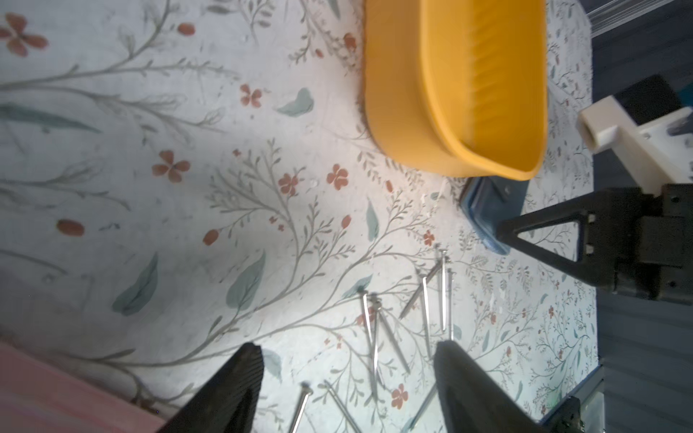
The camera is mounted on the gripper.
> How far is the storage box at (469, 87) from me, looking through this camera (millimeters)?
It's roughly 249 mm from the lens.
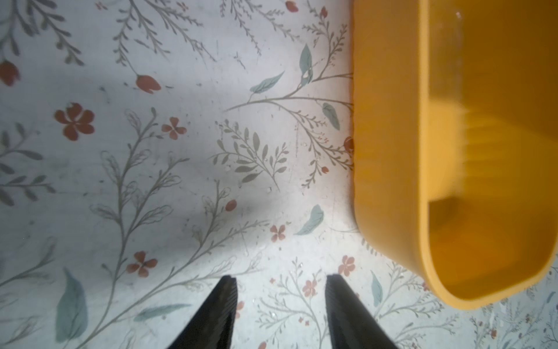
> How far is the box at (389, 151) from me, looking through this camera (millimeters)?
It's roughly 119 mm from the lens.
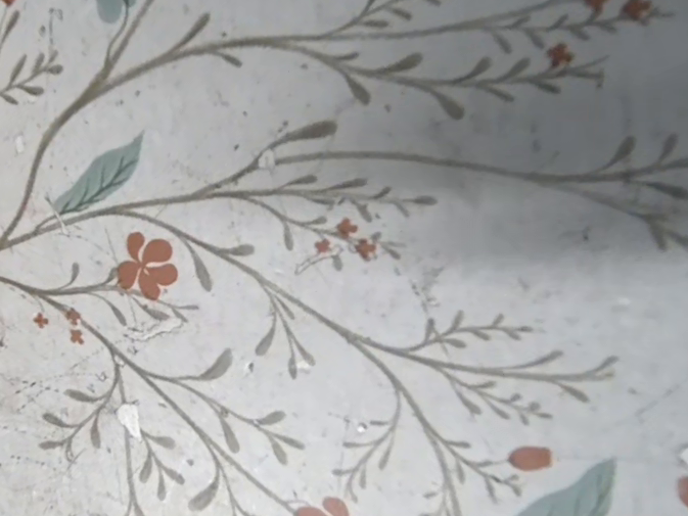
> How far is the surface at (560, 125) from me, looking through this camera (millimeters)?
It's roughly 139 mm from the lens.
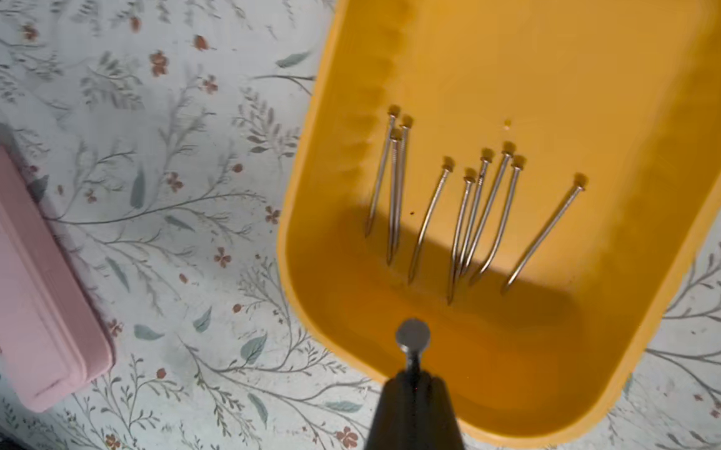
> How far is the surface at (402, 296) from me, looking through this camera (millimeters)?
It's roughly 262 mm from the lens.
